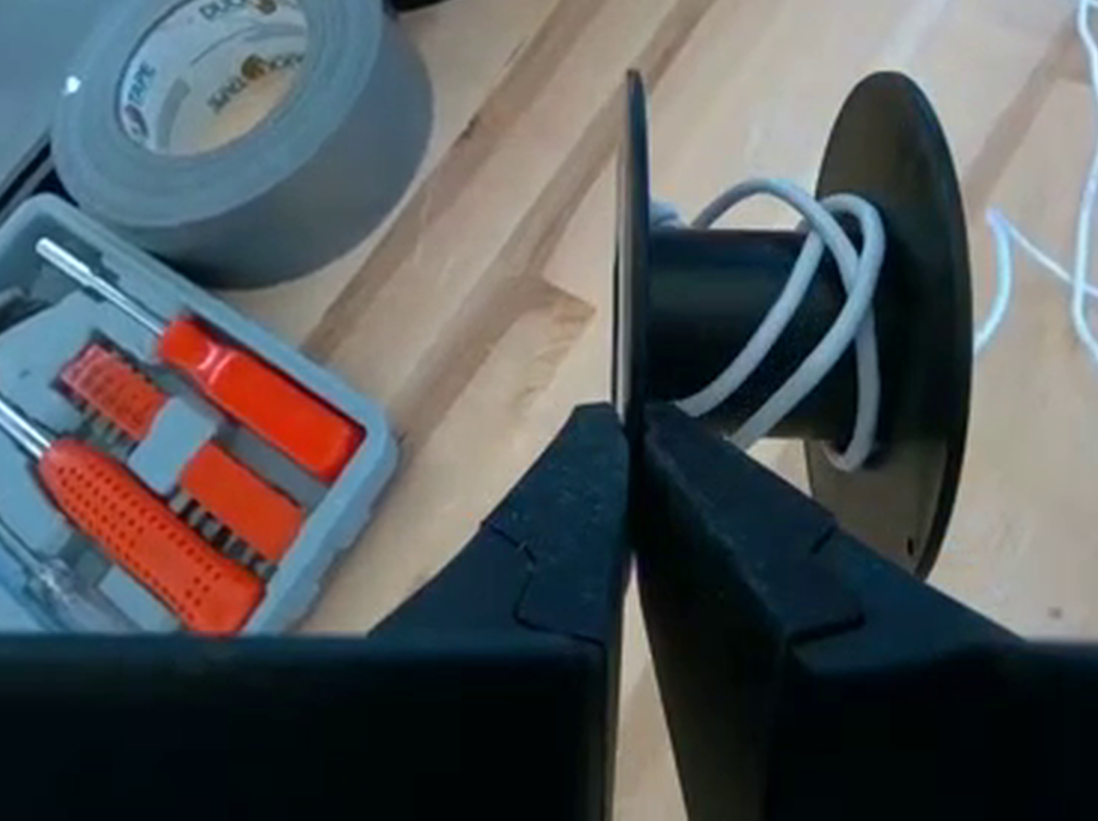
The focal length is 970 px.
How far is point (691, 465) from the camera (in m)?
0.086
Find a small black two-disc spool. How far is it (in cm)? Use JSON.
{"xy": [697, 275], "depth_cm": 12.8}
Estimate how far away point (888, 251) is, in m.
0.130
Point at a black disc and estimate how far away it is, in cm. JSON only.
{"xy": [888, 498], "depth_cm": 12.4}
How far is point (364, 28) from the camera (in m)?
0.340
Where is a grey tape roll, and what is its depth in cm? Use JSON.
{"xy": [254, 37], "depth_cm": 38.6}
